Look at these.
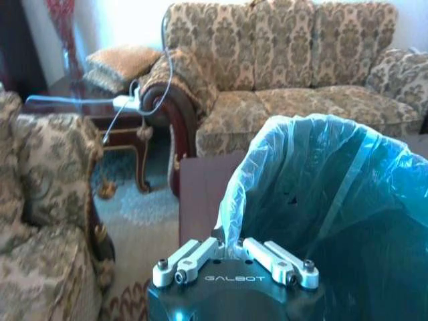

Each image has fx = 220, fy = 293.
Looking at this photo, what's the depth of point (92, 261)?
Depth: 93.9 cm.

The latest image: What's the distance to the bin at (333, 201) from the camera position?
The camera is 24.6 cm from the bin at (333, 201).

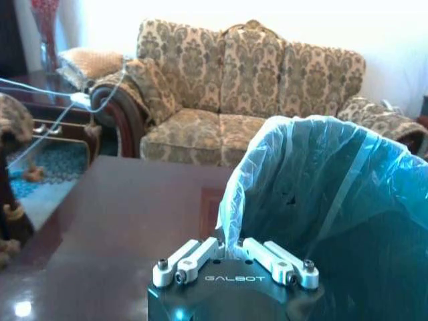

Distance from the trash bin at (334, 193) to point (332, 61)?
About 201.6 cm apart.

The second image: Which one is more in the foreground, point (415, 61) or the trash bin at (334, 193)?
The trash bin at (334, 193), it seems.

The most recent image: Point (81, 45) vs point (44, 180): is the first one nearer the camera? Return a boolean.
False

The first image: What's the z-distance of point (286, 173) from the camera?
The depth is 23.2 cm.

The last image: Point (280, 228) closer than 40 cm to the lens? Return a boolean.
True

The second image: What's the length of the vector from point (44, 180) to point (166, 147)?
roughly 103.5 cm

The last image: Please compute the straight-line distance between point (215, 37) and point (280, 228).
Straight line: 182.5 cm.

